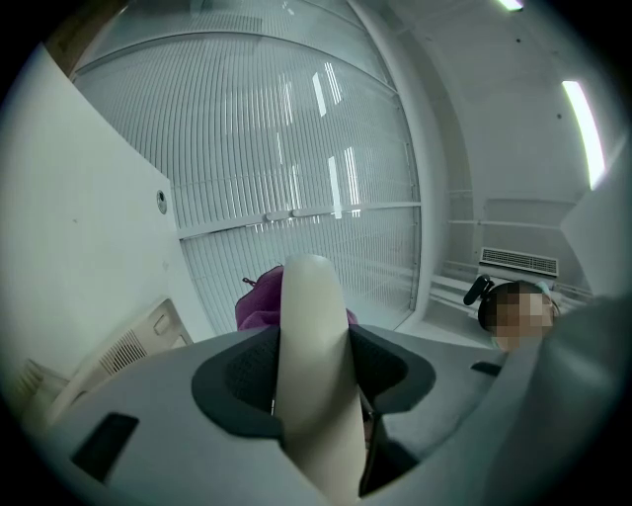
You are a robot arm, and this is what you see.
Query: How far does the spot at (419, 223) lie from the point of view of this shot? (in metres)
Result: 1.181
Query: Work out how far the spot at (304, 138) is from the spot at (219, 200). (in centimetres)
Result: 45.2
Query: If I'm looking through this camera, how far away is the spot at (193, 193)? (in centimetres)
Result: 40.5
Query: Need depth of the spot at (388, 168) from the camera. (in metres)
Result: 0.910
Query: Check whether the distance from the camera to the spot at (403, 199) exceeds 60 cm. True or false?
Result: true
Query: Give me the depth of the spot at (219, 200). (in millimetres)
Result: 455
